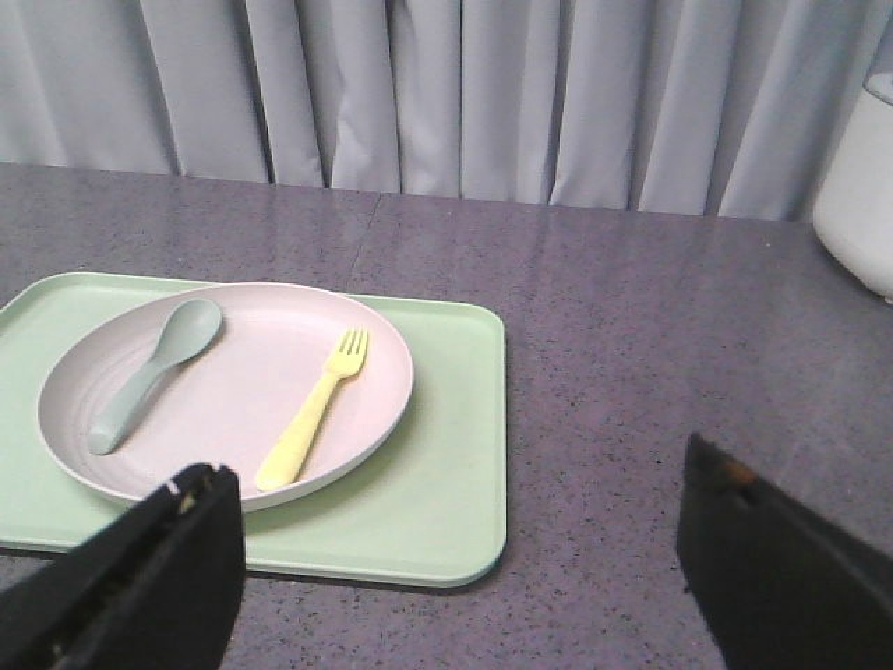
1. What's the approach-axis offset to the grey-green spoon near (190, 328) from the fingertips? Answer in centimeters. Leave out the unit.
38
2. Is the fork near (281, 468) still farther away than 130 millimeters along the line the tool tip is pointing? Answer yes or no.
yes
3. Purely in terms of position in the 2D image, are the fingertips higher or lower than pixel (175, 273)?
lower
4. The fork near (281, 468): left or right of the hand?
left
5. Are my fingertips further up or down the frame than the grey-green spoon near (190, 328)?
down
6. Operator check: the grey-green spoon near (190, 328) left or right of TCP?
left
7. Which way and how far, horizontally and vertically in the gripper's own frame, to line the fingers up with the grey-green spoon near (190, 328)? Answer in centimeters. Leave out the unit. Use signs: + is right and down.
[-19, 11]
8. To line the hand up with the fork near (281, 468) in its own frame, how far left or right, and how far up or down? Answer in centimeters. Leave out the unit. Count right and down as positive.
[-10, 15]
